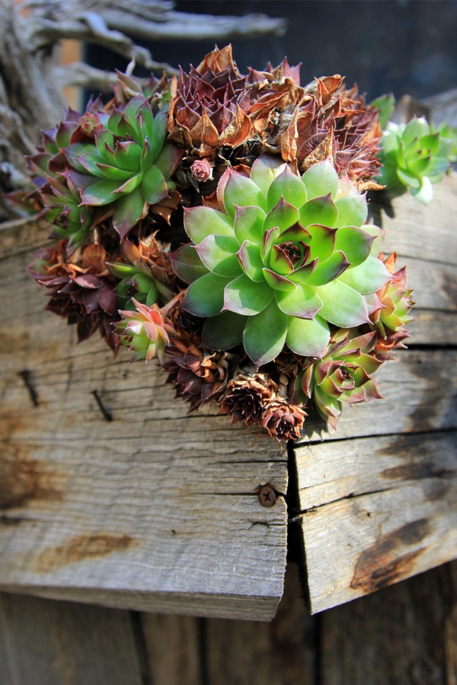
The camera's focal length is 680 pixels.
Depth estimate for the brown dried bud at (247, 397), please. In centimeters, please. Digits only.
26.1
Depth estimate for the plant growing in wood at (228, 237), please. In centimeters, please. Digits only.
26.2
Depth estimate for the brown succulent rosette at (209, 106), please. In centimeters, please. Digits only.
27.6
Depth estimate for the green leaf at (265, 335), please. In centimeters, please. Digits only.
25.8
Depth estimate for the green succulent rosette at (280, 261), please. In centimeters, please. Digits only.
25.0
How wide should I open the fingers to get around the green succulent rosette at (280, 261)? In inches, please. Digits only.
3.1
